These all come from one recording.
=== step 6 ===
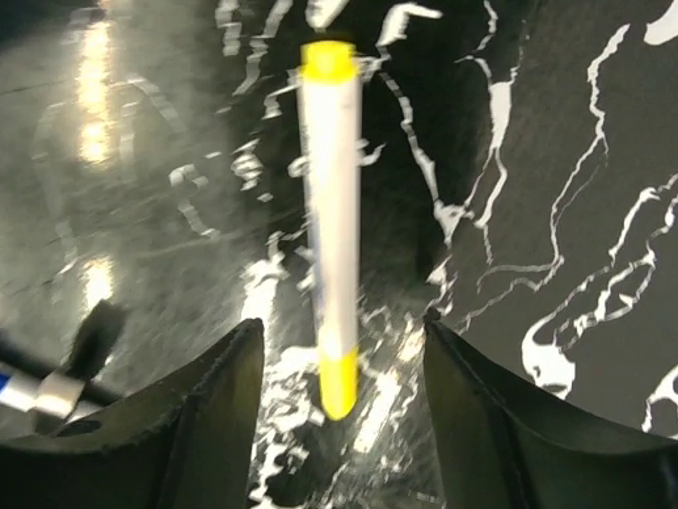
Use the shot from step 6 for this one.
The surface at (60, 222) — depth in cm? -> 15.1 cm.
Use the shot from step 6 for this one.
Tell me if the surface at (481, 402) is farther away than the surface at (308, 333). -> No.
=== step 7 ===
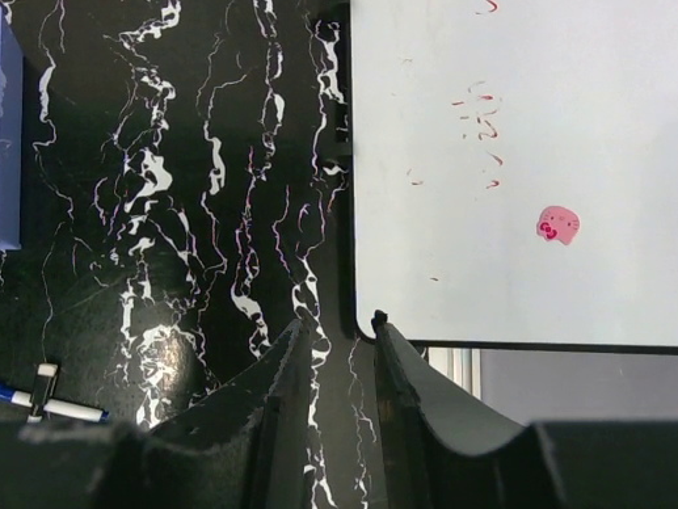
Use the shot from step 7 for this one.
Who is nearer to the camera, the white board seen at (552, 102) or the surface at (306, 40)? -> The white board seen at (552, 102).
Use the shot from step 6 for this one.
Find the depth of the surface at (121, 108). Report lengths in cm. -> 13.0 cm.
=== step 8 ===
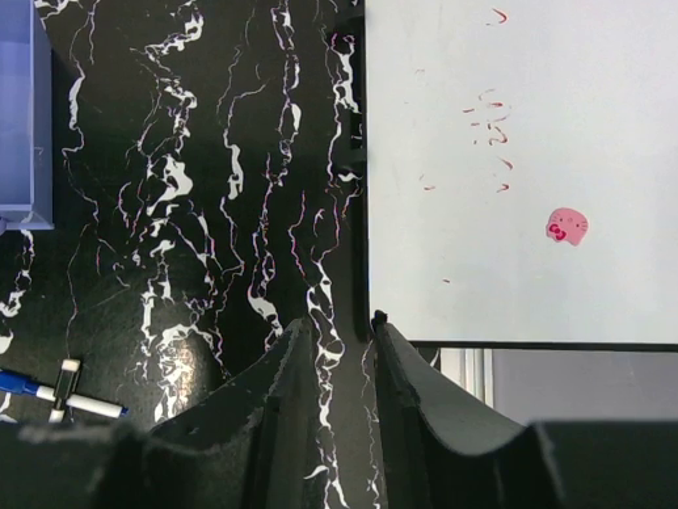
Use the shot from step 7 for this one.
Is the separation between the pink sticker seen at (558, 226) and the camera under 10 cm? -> No.
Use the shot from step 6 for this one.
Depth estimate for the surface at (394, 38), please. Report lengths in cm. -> 11.6 cm.
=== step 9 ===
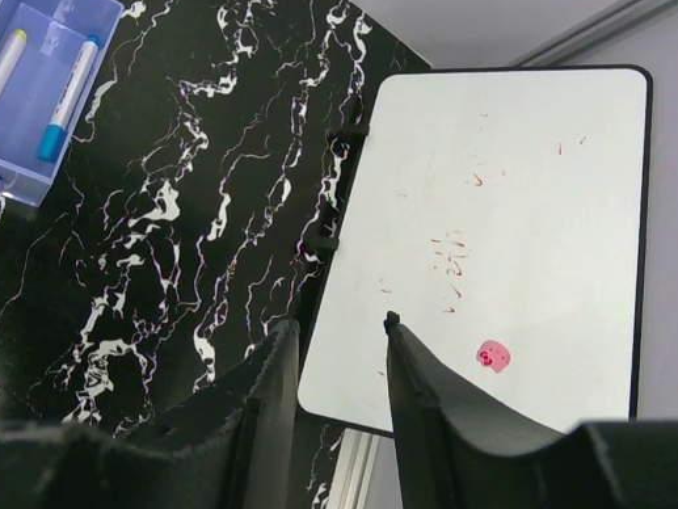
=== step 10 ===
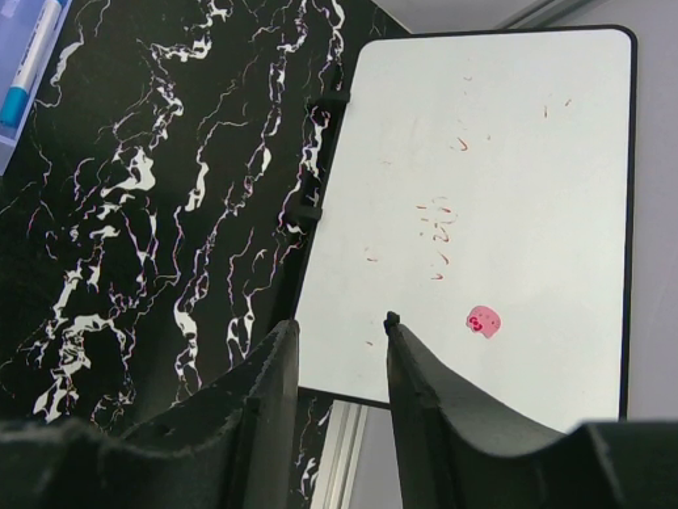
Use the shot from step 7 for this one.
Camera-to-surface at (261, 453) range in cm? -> 7.0 cm.
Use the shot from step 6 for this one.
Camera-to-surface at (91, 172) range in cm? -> 14.1 cm.
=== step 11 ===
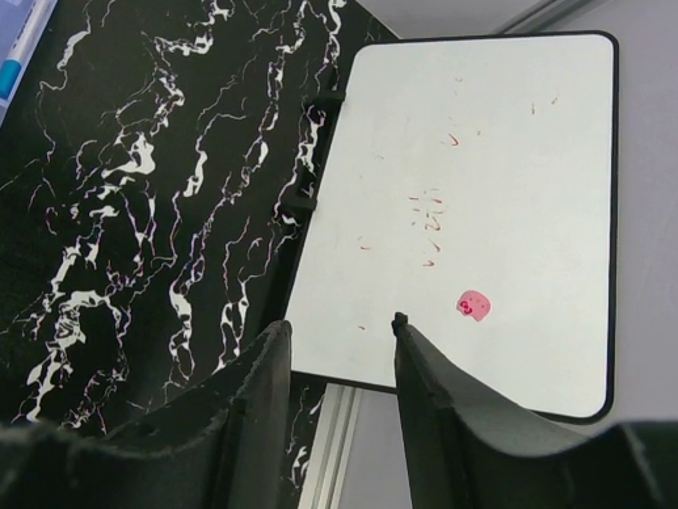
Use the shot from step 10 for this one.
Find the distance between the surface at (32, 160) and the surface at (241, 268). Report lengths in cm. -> 19.9 cm.
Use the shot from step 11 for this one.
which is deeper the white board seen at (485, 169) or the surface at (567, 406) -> The white board seen at (485, 169).
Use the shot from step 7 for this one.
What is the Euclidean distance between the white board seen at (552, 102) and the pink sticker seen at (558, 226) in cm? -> 9.0 cm.
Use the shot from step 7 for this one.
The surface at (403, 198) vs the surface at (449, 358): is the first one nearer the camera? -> Yes.
